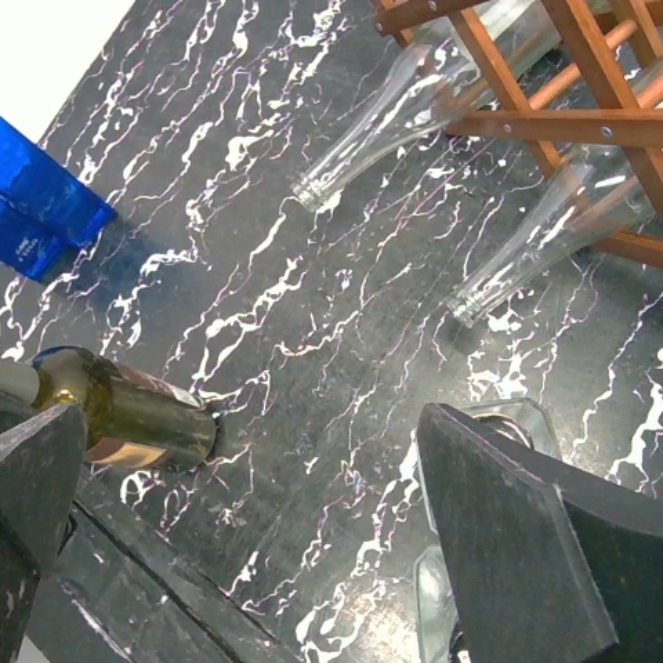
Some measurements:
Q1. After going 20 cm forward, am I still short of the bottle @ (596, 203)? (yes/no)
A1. yes

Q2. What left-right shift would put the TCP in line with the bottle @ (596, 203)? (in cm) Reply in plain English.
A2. My estimate is 23.3 cm right.

